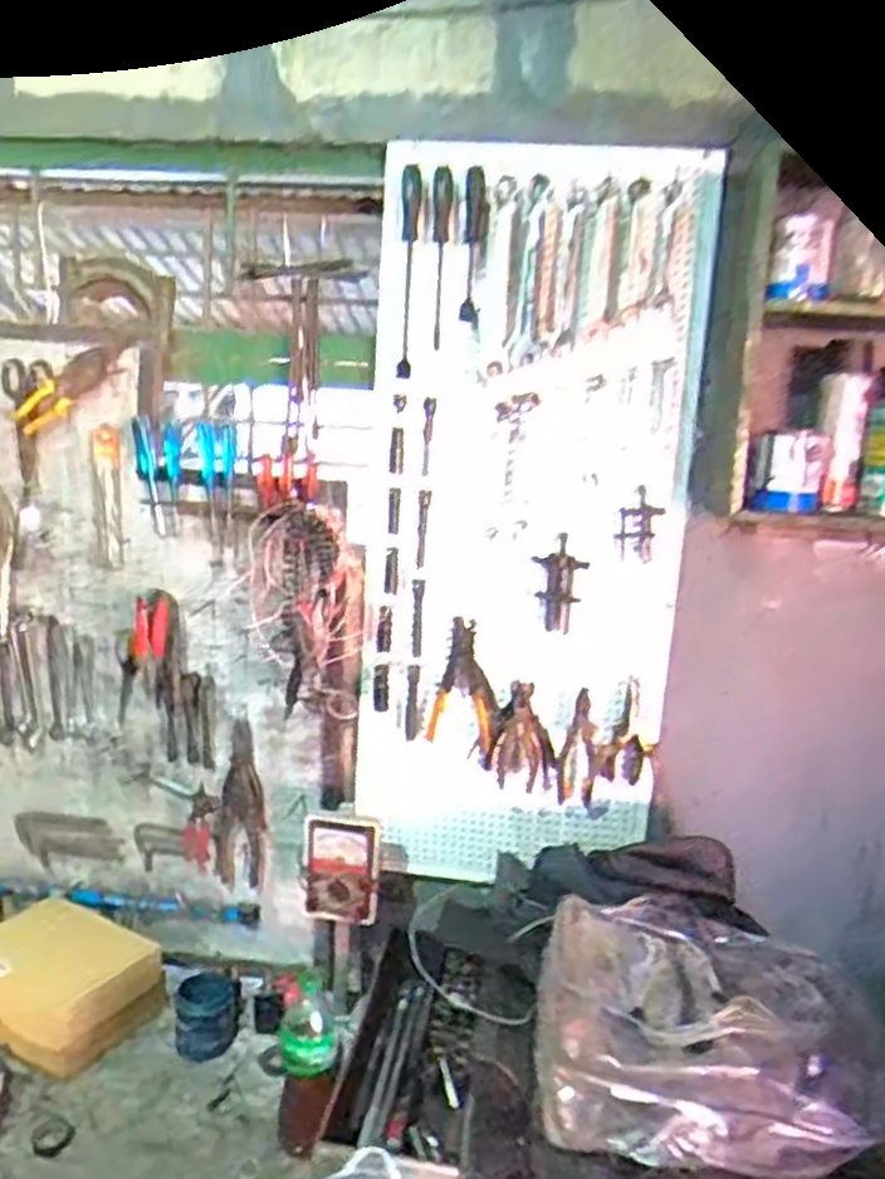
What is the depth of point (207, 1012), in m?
1.40
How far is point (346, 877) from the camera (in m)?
1.38
